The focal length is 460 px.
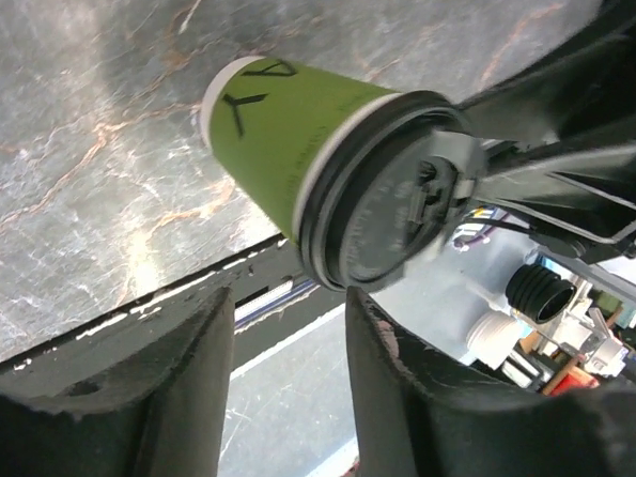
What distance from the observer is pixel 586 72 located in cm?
22.3

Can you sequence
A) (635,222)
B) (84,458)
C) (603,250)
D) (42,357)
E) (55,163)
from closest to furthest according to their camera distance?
(84,458)
(55,163)
(635,222)
(42,357)
(603,250)

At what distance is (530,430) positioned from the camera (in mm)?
39

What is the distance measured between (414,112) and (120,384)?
134 mm

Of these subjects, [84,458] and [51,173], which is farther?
[51,173]

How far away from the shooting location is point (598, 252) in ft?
1.38

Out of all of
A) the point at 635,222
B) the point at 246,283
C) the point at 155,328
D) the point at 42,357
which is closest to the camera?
the point at 635,222

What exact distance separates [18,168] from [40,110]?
27 mm

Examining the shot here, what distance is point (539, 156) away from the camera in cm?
20.6

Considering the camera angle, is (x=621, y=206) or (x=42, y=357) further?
(x=42, y=357)

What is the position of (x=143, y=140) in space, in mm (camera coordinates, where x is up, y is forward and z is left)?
(48, 223, 86)

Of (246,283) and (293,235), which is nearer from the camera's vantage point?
(293,235)

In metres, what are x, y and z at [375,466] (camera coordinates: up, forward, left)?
(-0.045, 0.091, -0.011)

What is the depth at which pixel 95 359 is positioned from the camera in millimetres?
276

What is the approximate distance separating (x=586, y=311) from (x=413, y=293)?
538 millimetres

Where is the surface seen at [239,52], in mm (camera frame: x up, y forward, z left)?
(95, 234, 40)

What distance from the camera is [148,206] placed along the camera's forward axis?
0.24m

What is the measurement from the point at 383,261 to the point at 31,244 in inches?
6.47

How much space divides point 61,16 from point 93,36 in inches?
0.55

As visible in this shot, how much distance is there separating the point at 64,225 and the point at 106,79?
74mm

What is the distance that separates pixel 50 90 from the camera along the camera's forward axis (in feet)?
0.60

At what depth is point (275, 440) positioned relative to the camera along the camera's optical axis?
515mm

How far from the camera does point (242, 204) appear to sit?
0.29m
